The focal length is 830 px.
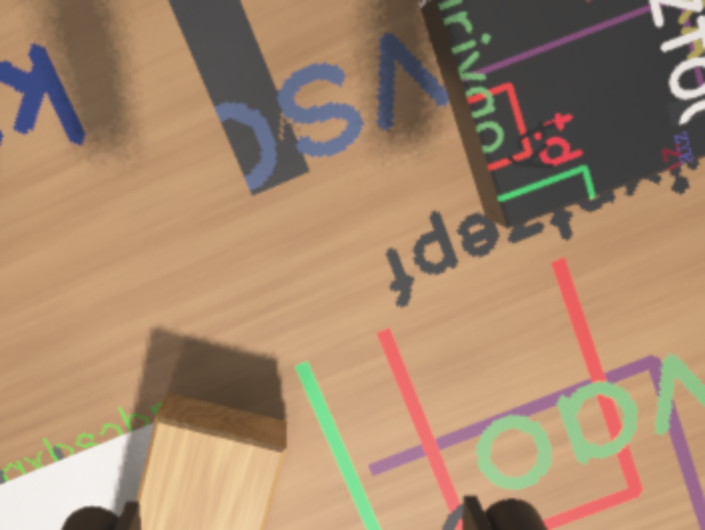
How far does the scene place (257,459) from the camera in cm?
18.5

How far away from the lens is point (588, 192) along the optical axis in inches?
6.95

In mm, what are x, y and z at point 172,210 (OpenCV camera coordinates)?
(-42, -13, 193)

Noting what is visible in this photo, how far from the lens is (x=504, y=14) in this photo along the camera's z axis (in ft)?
0.555

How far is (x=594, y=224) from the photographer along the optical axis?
201 millimetres

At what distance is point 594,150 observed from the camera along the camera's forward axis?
0.175m

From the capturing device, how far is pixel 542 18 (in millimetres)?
170

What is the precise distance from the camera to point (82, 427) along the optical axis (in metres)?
0.201

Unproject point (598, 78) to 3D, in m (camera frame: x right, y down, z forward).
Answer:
(0.049, -0.037, 0.173)

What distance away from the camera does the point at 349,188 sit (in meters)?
0.195

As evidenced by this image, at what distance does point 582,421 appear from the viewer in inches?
8.25
